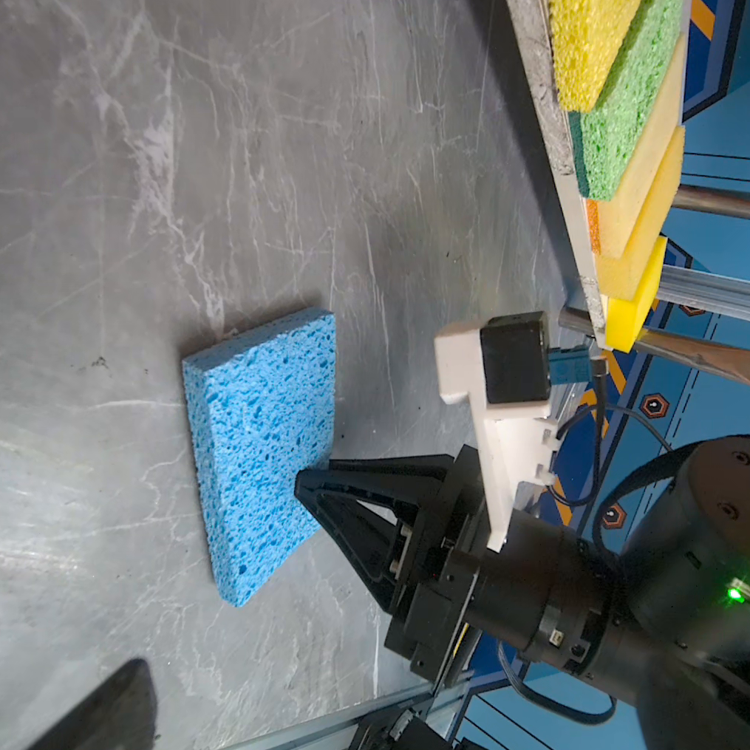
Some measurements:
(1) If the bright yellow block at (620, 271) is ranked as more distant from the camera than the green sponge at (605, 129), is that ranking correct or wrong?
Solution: Correct.
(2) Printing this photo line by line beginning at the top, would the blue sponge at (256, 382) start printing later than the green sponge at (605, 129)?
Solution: Yes.
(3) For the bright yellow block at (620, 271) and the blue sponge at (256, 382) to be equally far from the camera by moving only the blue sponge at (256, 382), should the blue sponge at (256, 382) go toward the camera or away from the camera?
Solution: Away from the camera.
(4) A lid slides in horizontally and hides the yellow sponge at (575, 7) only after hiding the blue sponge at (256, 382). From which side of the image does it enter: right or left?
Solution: Left.
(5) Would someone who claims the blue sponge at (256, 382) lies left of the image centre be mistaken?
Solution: No.
